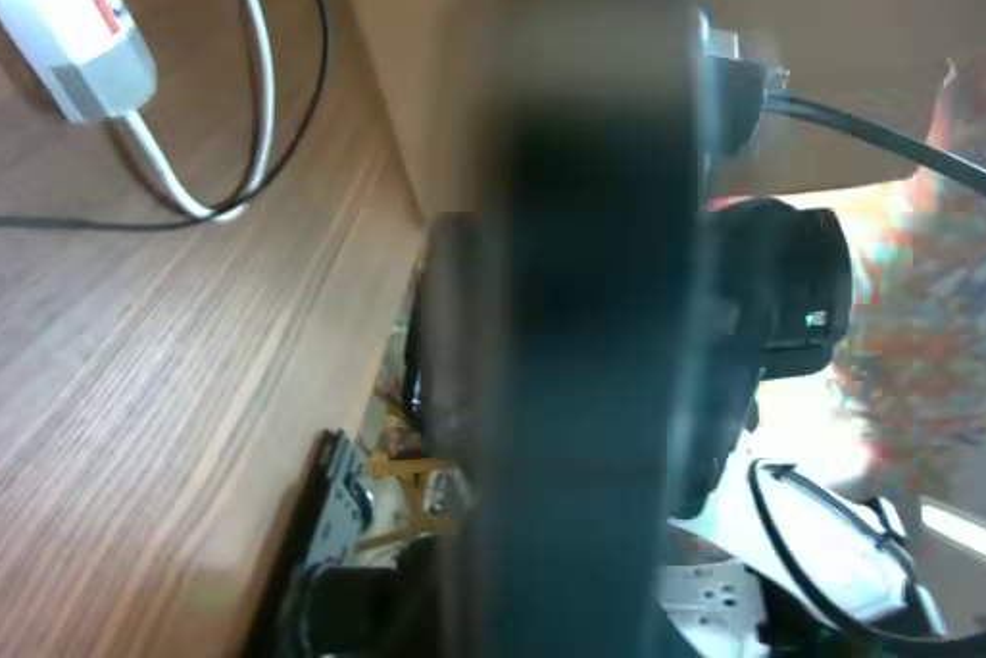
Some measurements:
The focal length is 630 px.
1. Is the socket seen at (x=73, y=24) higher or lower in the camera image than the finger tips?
Higher
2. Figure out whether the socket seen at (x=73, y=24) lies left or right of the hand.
Left
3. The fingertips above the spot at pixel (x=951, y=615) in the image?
Yes
